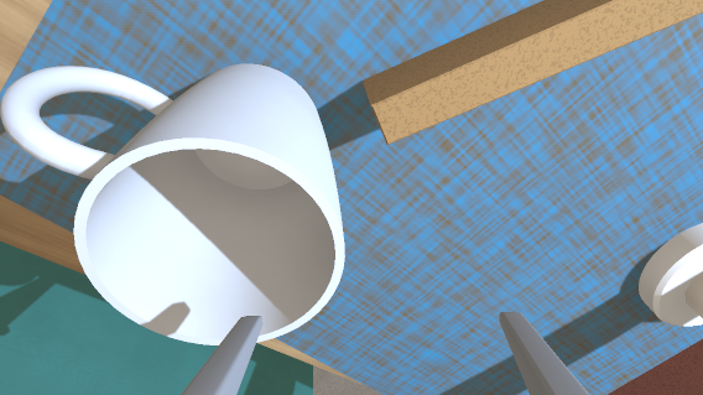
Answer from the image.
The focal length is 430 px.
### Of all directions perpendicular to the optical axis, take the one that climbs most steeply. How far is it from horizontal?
30 deg

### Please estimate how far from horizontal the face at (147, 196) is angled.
87 deg

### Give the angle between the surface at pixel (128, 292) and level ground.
90 deg

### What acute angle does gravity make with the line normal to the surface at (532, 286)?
0 deg

